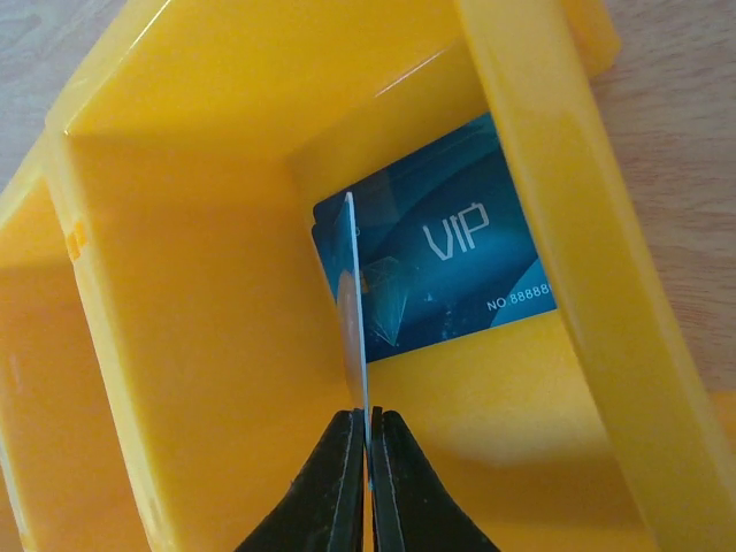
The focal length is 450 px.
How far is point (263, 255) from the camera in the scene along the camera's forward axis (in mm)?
149

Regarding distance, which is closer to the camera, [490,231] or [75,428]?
[490,231]

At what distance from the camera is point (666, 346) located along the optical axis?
0.146ft

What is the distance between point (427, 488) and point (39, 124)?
36.6 centimetres

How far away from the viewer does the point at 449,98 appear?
0.426 feet

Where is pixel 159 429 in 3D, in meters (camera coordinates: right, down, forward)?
(-0.050, 0.038, 0.110)

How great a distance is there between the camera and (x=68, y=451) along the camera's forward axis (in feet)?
0.635

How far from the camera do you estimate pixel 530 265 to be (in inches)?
4.74

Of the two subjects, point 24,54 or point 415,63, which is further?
point 24,54

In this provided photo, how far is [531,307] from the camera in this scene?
0.401 feet

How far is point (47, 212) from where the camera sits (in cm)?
15.1

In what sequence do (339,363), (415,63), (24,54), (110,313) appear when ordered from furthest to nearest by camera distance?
(24,54), (339,363), (415,63), (110,313)

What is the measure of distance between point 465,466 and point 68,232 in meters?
0.136

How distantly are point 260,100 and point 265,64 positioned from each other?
17mm

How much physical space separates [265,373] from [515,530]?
91 mm

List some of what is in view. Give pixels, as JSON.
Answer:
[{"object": "blue card", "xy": [357, 299]}]

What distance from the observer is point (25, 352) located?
0.629 ft

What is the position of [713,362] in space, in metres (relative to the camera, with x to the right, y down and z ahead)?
(0.081, 0.021, 0.104)
